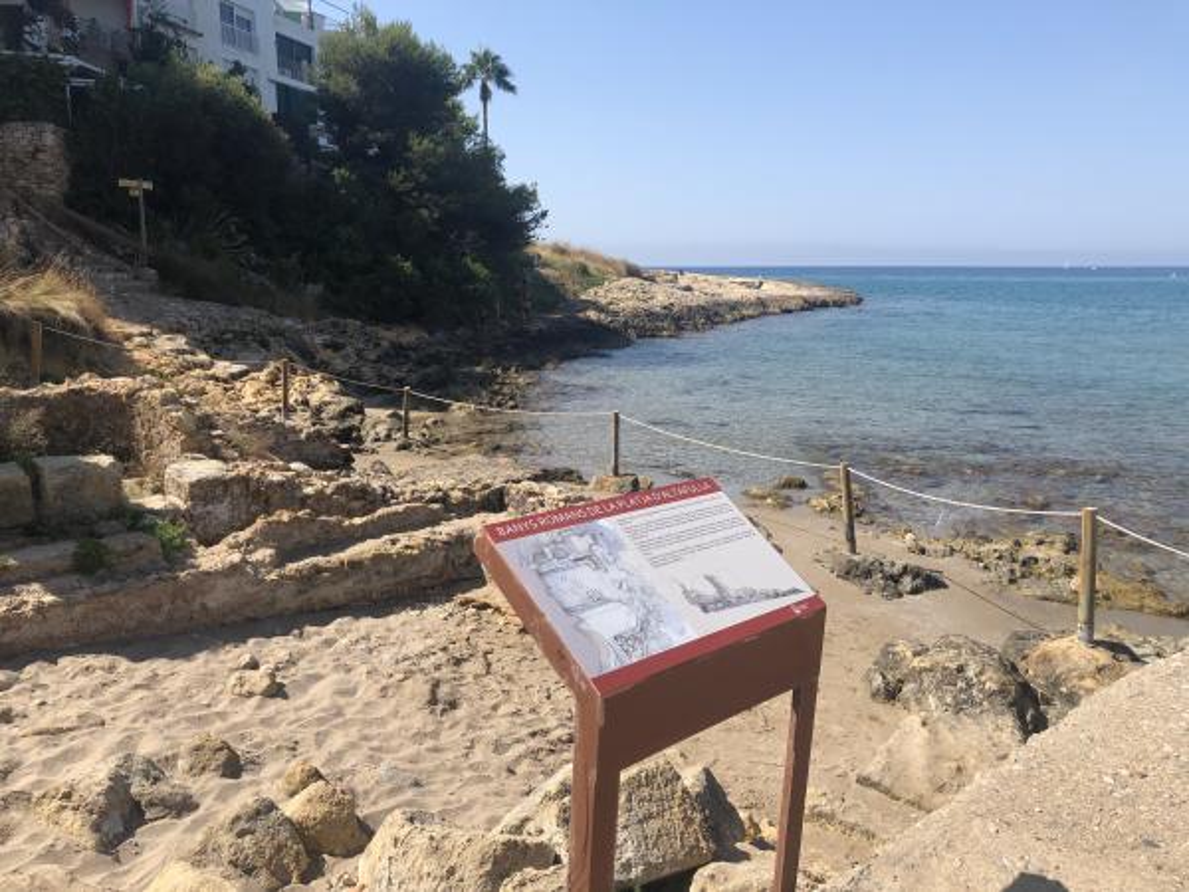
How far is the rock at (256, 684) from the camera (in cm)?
593.0
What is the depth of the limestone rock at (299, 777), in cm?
473.8
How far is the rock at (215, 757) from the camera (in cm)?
496.5
